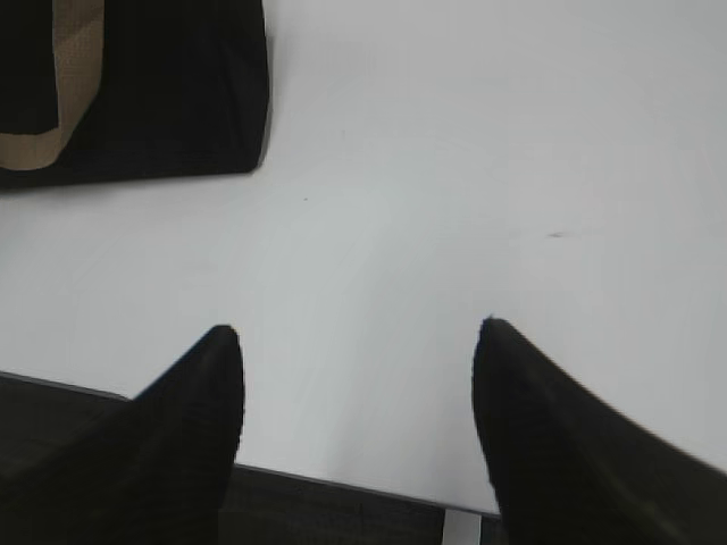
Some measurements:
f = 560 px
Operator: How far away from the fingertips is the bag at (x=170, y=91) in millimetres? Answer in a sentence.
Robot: Right now, the bag at (x=170, y=91) is 294 millimeters from the gripper tips.
